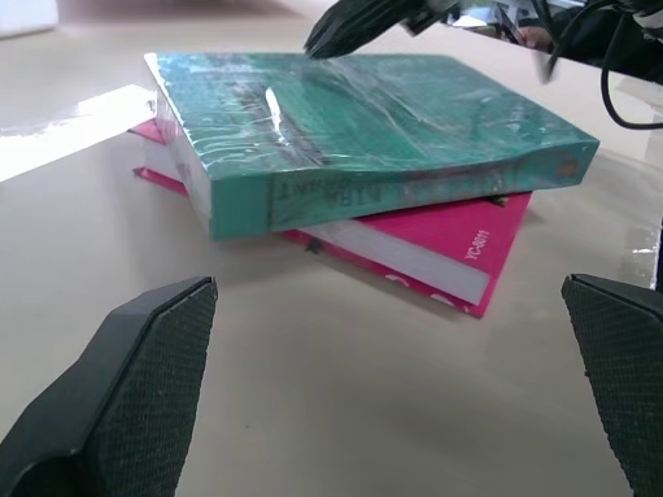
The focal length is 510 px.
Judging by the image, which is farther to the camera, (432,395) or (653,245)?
(653,245)

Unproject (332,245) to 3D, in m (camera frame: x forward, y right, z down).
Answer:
(0.276, 0.001, -0.001)

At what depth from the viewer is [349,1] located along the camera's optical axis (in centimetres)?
31.7

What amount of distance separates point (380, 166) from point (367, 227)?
3.1cm

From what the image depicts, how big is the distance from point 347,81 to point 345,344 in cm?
18.3

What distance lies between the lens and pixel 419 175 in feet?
0.835

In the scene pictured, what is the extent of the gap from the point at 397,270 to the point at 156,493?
20.3cm

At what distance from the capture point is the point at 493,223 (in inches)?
10.82

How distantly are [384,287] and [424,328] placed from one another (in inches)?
1.25

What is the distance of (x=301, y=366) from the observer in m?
0.206

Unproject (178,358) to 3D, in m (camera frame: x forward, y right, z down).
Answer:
(0.081, -0.024, 0.017)

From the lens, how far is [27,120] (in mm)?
331

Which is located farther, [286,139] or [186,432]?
[286,139]

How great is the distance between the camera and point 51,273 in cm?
22.7

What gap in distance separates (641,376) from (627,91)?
0.638 meters

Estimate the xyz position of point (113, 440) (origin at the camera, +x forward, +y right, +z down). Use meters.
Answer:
(0.060, -0.026, 0.023)

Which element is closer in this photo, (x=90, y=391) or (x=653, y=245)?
(x=90, y=391)

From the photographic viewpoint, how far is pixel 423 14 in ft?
1.037

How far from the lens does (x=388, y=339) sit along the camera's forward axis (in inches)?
8.99

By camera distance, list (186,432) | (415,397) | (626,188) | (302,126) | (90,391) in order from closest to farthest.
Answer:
(90,391)
(186,432)
(415,397)
(302,126)
(626,188)

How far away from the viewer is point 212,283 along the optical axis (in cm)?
10.0

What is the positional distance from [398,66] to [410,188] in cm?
14.8

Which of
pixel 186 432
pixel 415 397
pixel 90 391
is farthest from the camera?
pixel 415 397
